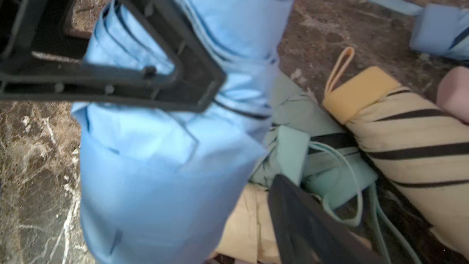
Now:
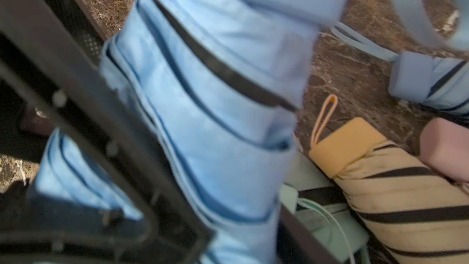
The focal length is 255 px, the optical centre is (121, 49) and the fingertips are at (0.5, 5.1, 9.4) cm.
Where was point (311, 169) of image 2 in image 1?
[324, 117]
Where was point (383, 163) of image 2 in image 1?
[395, 106]
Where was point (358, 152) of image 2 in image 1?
[371, 98]
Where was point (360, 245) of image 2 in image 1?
[369, 183]
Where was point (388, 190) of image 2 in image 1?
[398, 130]
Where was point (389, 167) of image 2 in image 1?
[402, 110]
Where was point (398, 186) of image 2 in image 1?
[409, 126]
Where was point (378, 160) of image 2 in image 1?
[391, 104]
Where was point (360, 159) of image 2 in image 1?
[373, 104]
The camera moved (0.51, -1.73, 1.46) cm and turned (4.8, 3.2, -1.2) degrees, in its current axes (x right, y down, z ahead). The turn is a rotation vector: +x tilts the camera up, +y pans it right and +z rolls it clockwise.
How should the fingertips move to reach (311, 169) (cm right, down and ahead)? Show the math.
In image 1: (324, 117)
Lens distortion: small, but non-square pixels can throw off triangulation
Depth by eye ≈ 23.2 cm
Right of the camera ≈ 17.3 cm
Down from the camera ≈ 10.2 cm
From the fingertips = (right, down, depth) − fingertips = (17.3, 10.2, 23.2) − (0.5, 5.1, 9.4) = (16.8, 5.1, 13.8) cm
Would the fingertips close on that exact spot? no
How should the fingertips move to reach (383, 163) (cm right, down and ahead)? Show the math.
In image 1: (395, 106)
Lens distortion: small, but non-square pixels can throw off triangulation
Depth by eye ≈ 19.6 cm
Right of the camera ≈ 20.2 cm
Down from the camera ≈ 8.2 cm
From the fingertips = (right, down, depth) − fingertips = (20.2, 8.2, 19.6) − (0.5, 5.1, 9.4) = (19.7, 3.1, 10.2) cm
Would the fingertips close on that exact spot? no
